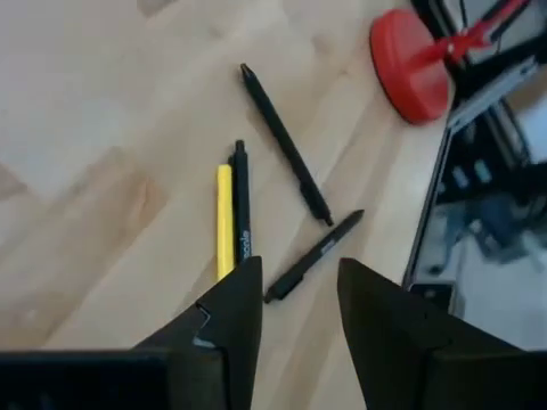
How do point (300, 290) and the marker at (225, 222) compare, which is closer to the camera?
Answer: The marker at (225, 222).
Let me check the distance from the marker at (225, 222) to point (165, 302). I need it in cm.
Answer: 6.0 cm.
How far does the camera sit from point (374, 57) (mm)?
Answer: 424 mm.
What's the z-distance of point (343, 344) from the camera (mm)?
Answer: 291 mm.
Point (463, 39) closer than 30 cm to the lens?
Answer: No.
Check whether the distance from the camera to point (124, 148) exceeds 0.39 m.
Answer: No.
